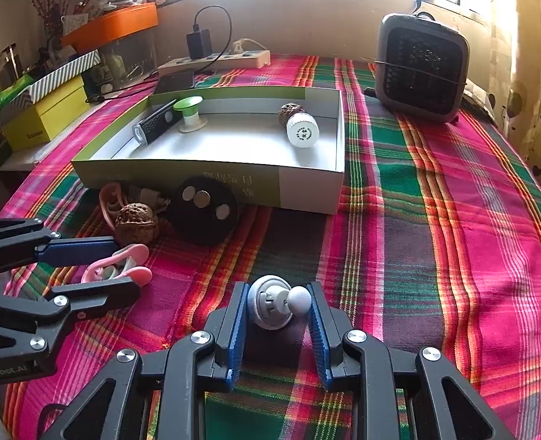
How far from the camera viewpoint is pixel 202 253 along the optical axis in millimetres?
149

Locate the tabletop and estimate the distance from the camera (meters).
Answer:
[460, 246], 0.137 meters

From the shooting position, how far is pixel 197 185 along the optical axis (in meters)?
0.158

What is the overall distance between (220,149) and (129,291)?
0.492ft

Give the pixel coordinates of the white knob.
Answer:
[275, 305]

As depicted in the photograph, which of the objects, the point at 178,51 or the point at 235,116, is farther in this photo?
the point at 178,51

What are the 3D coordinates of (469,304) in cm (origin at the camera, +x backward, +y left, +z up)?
(-10.7, -11.8, -4.9)

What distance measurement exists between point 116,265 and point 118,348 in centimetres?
5.1

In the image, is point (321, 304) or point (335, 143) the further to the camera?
point (335, 143)

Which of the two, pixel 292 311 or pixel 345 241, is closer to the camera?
pixel 292 311

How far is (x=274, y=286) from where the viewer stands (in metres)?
0.111

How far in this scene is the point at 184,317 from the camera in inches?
4.77

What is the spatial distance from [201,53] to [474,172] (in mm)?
538

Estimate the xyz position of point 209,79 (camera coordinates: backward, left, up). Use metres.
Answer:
(-0.387, 0.109, 0.251)

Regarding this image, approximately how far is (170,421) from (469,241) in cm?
19.7

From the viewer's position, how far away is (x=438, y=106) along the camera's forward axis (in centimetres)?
23.2

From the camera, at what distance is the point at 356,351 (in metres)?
0.071

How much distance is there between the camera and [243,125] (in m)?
0.251

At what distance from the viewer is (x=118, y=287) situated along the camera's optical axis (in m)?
0.113
